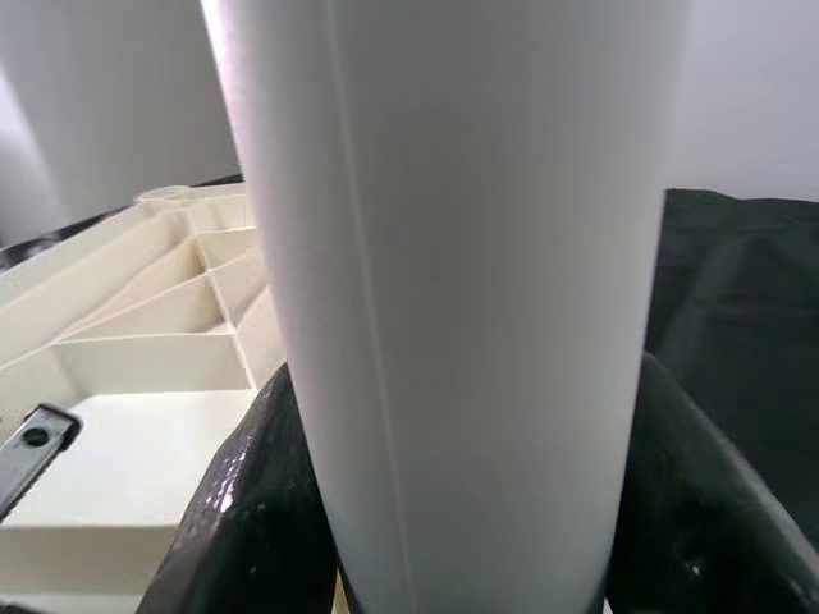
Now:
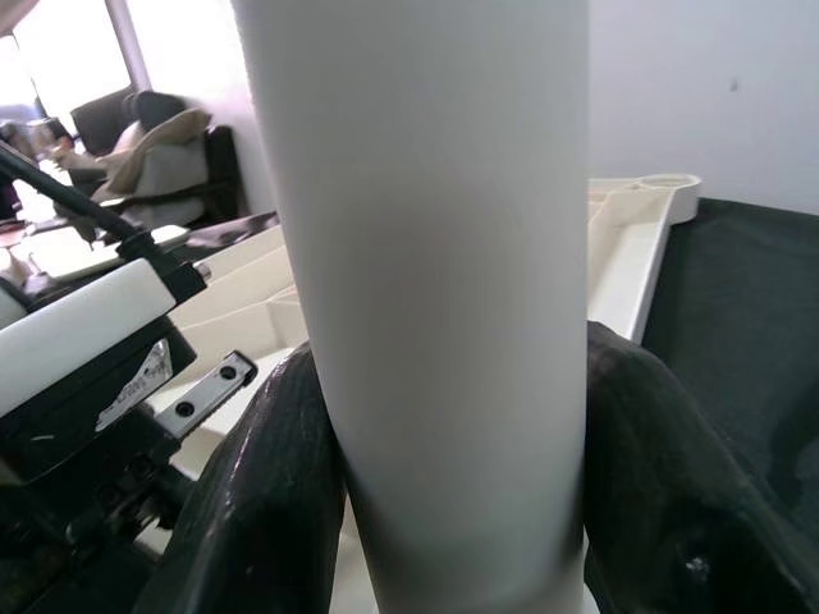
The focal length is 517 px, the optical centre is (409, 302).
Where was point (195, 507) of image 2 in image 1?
on the gripper
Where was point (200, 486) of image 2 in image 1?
on the gripper
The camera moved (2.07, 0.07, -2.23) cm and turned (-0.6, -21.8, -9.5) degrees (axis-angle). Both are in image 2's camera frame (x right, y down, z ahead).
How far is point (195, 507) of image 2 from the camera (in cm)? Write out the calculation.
Match in image 1: it moves with the camera, so can't triangulate
Depth by eye ≈ 5.7 cm
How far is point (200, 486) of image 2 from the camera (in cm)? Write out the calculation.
Match in image 1: it moves with the camera, so can't triangulate
Depth by eye ≈ 5.9 cm
